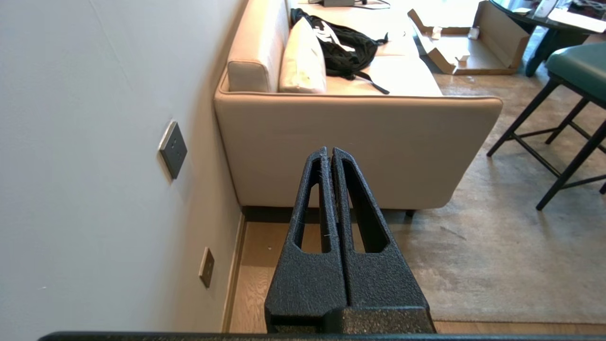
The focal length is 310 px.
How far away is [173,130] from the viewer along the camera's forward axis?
0.599 m

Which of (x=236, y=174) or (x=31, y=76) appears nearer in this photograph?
(x=31, y=76)

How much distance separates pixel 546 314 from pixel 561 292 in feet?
0.405

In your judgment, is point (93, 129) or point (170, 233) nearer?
point (93, 129)

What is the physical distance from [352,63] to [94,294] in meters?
1.294

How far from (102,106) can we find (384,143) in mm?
784

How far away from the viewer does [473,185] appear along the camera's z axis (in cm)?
152.2

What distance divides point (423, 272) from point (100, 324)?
112.5cm

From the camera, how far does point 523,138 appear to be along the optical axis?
1.760 m

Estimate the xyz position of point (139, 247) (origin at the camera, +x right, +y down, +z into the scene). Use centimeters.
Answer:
(-26.0, 11.5, 50.2)

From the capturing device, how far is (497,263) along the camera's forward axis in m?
1.255

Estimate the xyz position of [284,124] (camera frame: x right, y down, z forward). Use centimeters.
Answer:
(-4.9, -15.4, 93.3)

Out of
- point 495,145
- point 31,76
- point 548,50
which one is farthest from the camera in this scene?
point 548,50

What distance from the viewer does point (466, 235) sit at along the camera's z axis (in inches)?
52.69

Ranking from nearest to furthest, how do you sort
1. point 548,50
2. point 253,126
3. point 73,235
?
1. point 73,235
2. point 253,126
3. point 548,50

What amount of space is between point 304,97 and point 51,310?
713 mm

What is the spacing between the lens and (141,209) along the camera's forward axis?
50.2 centimetres

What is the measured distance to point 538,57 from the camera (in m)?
2.231

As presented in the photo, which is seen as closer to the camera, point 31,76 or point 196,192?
point 31,76

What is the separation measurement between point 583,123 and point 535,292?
1275 millimetres

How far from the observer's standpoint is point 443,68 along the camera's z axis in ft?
7.190

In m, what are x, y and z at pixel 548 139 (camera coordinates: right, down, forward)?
(1.369, -0.202, 1.701)

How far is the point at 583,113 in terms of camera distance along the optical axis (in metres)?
1.899
